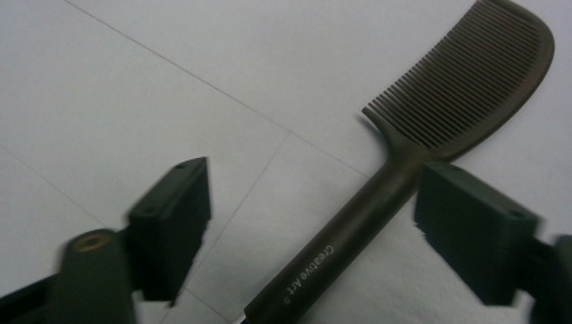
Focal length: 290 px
From the camera, how far is pixel (540, 33)? Report lengths in centimetres. Digits only.
15.0
How far away from the viewer does the comb at (458, 81) sit? Report lengths in centimetres. Digits only.
14.7
Need depth of pixel (196, 18) from the camera. Report lengths in centimetres. Digits only.
17.4
Need depth of pixel (431, 87) from the camera. Report lengths in centimetres. Digits only.
14.7
Distance of pixel (61, 149) from the lens? Report lengths in centimetres. Digits only.
16.1
